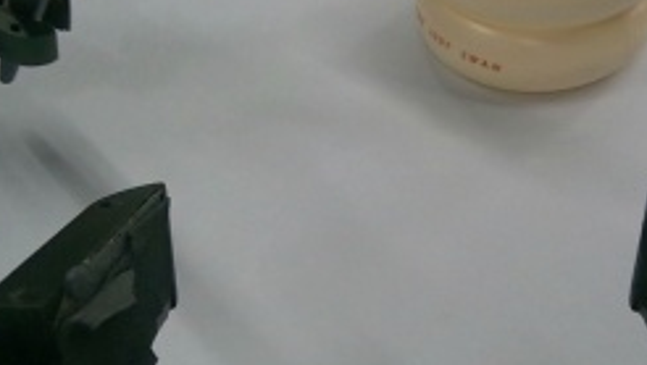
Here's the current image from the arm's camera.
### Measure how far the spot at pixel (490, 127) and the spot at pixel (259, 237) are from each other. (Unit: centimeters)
10.4 centimeters.

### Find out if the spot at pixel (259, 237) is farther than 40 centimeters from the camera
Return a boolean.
False

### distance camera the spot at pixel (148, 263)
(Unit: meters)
0.086 meters.

